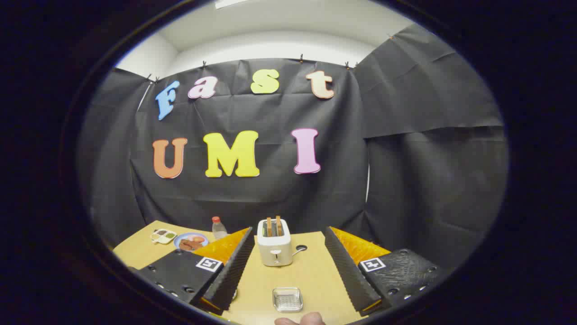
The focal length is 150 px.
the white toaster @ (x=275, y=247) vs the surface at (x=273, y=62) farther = the surface at (x=273, y=62)
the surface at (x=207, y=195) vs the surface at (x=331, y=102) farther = the surface at (x=331, y=102)
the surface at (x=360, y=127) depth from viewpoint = 91.2 cm
